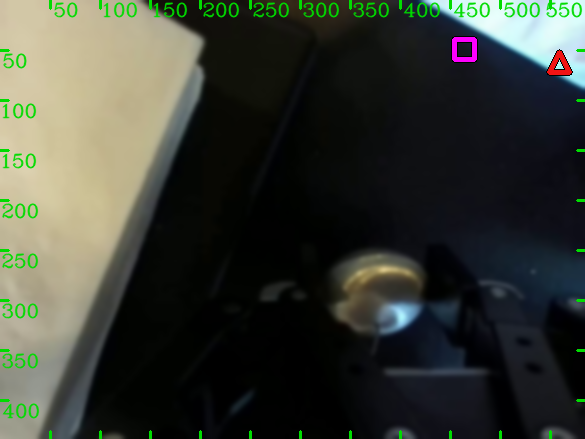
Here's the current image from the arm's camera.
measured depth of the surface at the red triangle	0.184 meters.
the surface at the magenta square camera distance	0.186 meters.
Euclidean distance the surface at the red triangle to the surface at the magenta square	0.038 meters.
